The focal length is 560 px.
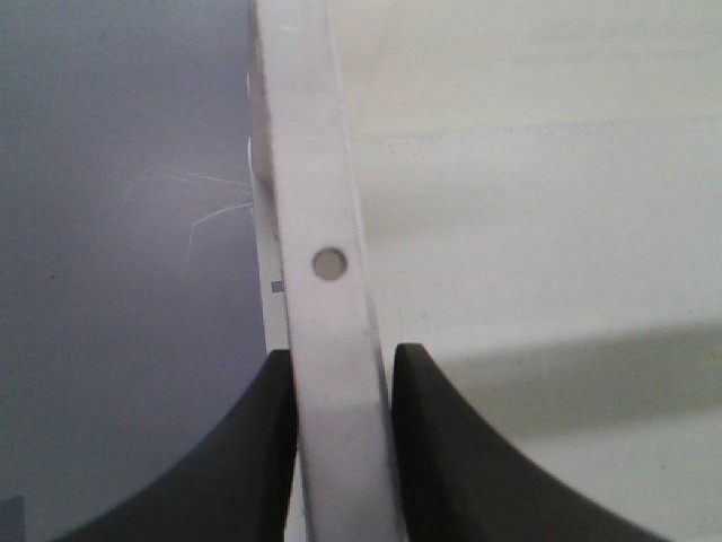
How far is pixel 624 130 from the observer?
0.34 meters

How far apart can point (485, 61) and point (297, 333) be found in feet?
0.63

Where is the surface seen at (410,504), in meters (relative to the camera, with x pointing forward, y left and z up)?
(0.102, -0.011, -0.047)

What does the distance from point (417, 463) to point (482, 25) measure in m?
0.18

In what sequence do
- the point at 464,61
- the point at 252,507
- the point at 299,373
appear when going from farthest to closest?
the point at 464,61 > the point at 299,373 > the point at 252,507

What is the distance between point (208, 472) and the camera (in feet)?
0.24

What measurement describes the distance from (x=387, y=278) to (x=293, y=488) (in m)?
0.18

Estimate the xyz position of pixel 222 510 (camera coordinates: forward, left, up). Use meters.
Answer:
(0.064, 0.014, -0.030)

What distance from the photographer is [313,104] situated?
0.11 meters

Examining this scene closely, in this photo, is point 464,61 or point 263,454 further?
point 464,61

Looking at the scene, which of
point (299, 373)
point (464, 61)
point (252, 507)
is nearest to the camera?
point (252, 507)

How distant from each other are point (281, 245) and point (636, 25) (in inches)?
8.92

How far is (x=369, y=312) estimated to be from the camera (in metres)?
0.10

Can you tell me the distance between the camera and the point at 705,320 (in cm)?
34.6

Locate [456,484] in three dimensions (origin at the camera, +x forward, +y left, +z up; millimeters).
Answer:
(72, -14, -31)

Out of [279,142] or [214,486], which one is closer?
[214,486]

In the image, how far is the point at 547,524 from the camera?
62mm

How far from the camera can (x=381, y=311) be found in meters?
0.32

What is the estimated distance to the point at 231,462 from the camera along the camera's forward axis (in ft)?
0.25

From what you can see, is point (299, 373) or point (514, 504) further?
point (299, 373)

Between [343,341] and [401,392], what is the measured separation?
0.02 m

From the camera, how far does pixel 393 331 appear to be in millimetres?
308

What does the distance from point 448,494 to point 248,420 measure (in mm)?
31
